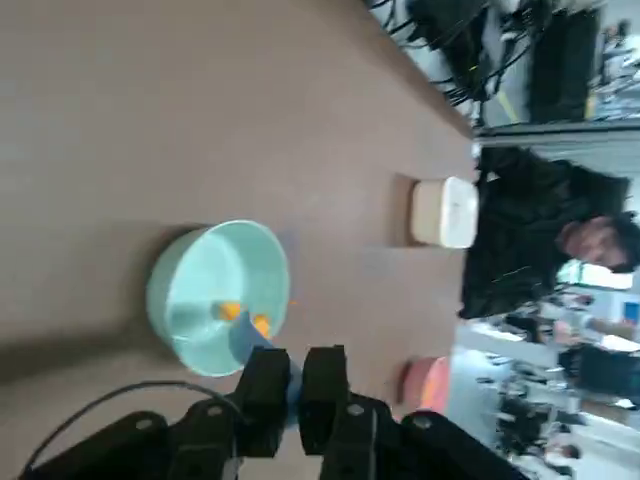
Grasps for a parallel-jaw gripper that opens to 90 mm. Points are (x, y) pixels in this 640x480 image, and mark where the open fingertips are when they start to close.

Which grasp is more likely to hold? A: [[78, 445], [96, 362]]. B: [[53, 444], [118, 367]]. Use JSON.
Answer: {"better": "A", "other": "slips"}

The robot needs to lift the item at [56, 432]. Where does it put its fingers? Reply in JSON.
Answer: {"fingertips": [[93, 383], [96, 416]]}

